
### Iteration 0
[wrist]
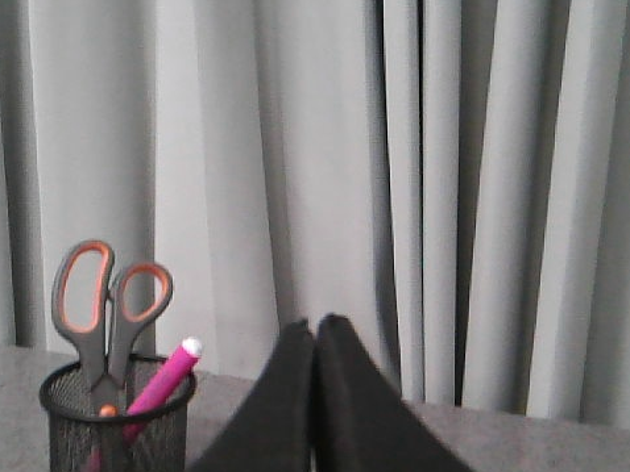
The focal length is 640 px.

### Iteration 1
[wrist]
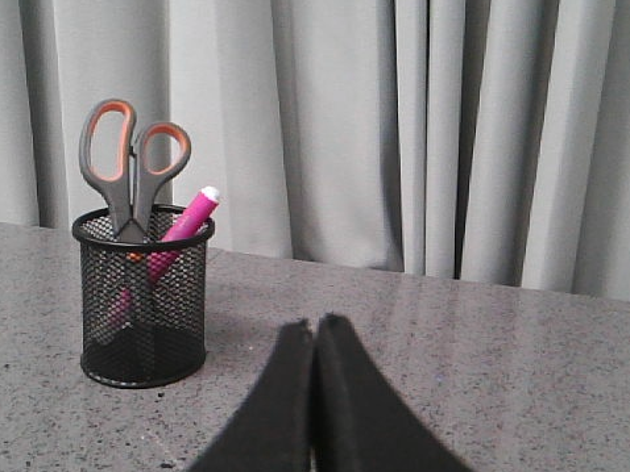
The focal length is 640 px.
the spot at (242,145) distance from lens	63 cm
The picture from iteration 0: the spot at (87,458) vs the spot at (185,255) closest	the spot at (87,458)
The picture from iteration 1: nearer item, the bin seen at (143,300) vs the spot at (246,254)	the bin seen at (143,300)
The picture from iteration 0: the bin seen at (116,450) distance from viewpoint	37 cm
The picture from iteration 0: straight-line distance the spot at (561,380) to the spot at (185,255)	37 cm
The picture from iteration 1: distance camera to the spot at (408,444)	7 cm
